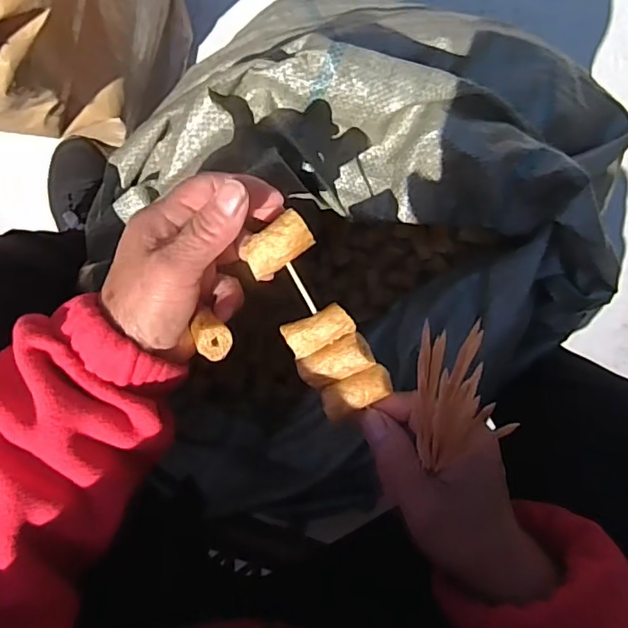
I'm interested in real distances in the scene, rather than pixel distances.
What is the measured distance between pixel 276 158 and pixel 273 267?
137 mm

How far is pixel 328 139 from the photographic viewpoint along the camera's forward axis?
43.3 cm

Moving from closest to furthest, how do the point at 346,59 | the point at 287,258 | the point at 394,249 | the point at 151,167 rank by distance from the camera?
the point at 287,258 → the point at 346,59 → the point at 151,167 → the point at 394,249

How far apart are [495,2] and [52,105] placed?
63.2 centimetres

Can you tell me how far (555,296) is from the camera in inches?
17.58

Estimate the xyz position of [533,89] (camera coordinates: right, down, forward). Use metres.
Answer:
(0.186, -0.190, 0.461)

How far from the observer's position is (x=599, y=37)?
810 millimetres

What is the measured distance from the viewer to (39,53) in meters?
0.44

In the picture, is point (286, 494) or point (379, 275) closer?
point (286, 494)

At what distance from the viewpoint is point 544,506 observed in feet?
1.13

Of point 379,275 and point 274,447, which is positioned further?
point 379,275

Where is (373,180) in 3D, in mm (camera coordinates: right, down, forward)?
(48, -109, 442)

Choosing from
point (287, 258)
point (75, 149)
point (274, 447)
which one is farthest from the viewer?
point (75, 149)

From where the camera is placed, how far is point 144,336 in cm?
27.9

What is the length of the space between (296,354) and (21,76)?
1.062 feet

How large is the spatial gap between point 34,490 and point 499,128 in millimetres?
384

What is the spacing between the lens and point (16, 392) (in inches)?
10.31

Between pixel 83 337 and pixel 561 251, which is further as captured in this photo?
pixel 561 251

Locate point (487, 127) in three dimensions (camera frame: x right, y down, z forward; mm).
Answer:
(129, -139, 404)

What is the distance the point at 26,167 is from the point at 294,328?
0.60m

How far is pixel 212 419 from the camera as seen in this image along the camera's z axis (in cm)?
51.8

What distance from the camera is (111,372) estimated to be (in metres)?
0.27

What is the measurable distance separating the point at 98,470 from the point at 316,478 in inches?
7.99
